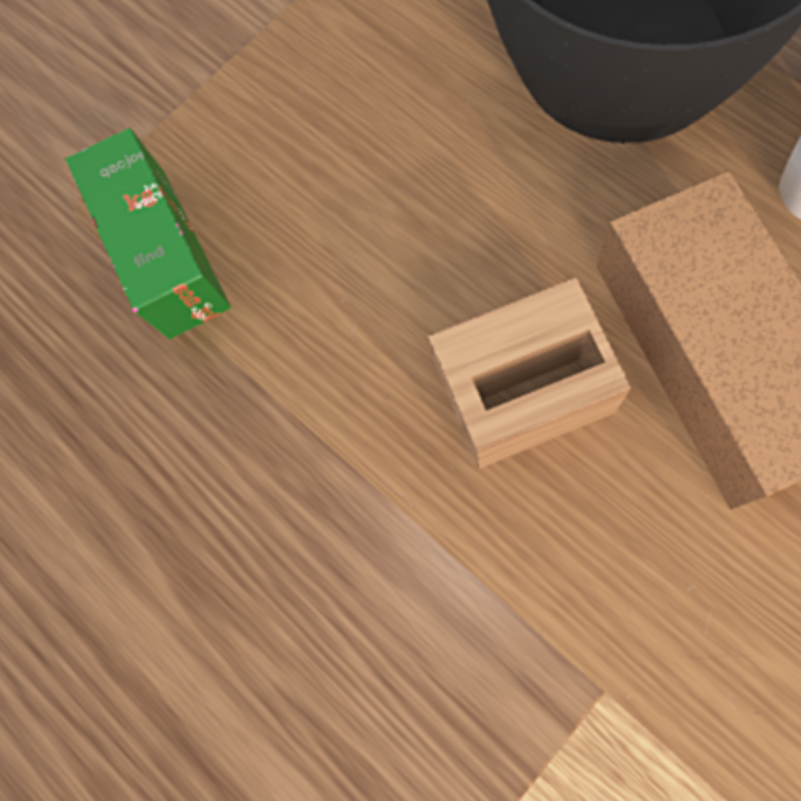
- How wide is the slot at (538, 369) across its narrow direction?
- 2 centimetres
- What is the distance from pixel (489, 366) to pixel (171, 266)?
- 20 centimetres
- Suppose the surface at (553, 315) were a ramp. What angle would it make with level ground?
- 0°
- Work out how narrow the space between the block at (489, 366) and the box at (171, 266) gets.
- 14 centimetres
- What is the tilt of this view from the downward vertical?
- 17°
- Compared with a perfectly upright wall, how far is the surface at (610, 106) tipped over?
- 15°
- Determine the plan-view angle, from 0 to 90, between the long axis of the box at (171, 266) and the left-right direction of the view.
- 63°
